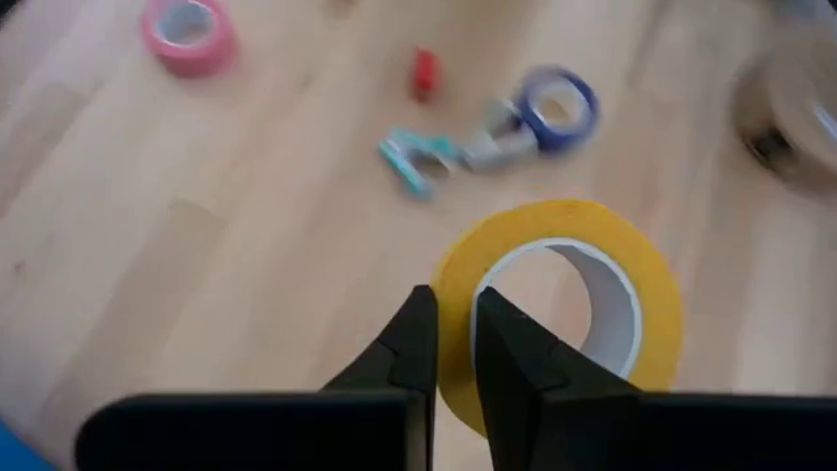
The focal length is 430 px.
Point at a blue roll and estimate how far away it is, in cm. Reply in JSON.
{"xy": [551, 83], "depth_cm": 32.5}
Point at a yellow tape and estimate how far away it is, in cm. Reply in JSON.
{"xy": [568, 220], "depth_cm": 11.8}
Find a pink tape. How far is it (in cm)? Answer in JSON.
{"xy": [192, 51], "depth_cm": 30.5}
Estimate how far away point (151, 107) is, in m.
0.316
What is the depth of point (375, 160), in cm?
32.1
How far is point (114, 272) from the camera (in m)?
0.283
